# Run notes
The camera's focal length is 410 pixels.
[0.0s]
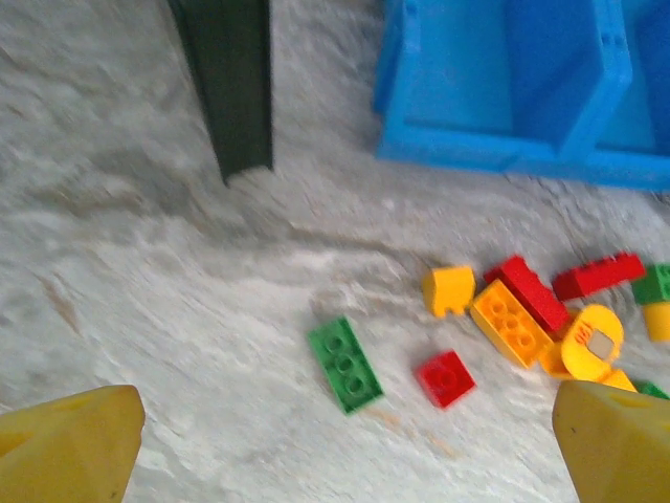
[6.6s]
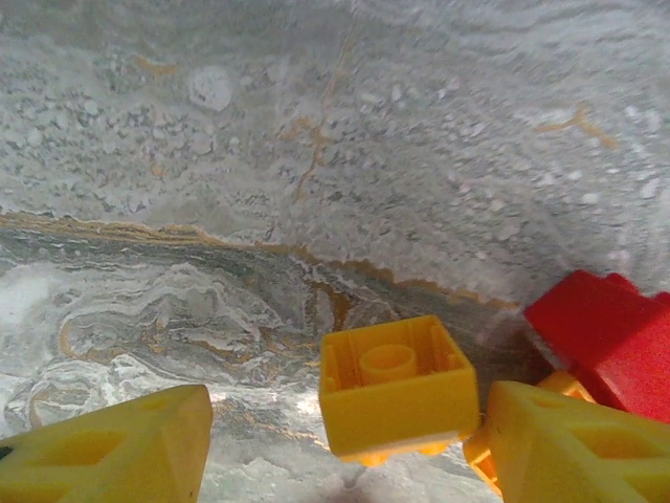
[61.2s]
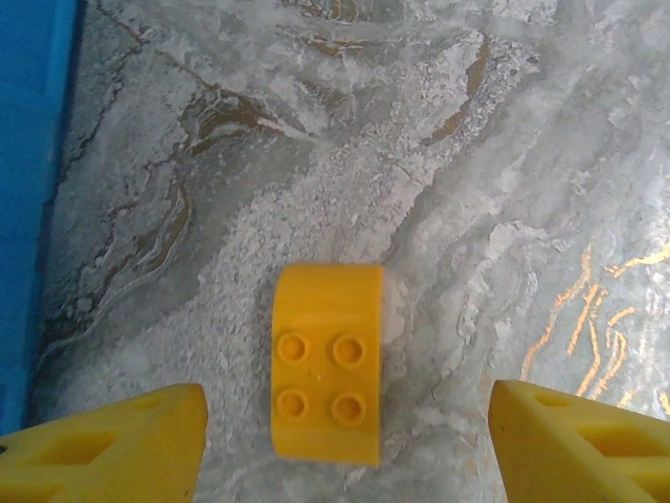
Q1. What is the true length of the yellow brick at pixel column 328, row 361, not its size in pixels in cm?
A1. My estimate is 5.8 centimetres.

